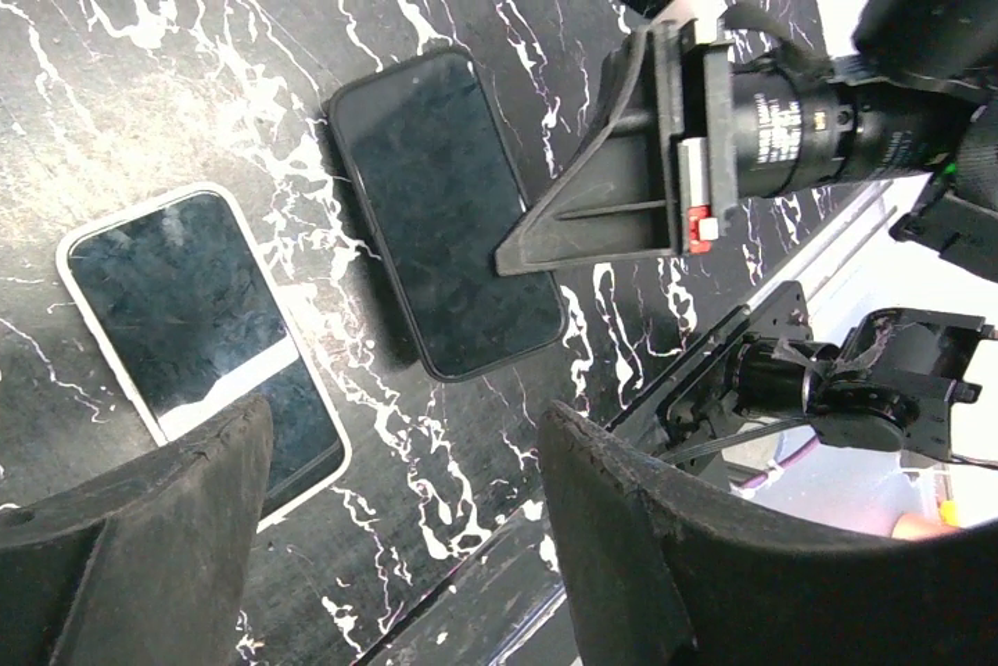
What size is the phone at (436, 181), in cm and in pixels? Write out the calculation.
True size ≈ 16.0 cm
Edge pixels: (391, 67), (509, 362)
Size in the image = sqrt((509 - 391)^2 + (362 - 67)^2) = 318 px
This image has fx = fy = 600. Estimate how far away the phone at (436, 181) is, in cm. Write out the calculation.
Depth = focal length * true size / size in the image = 600 * 16.0 / 318 = 30.2 cm
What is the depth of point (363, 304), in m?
0.308
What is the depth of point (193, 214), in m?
0.252
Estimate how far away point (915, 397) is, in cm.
34.9
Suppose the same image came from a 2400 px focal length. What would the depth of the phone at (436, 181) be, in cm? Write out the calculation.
Depth = focal length * true size / size in the image = 2400 * 16.0 / 318 = 120.8 cm
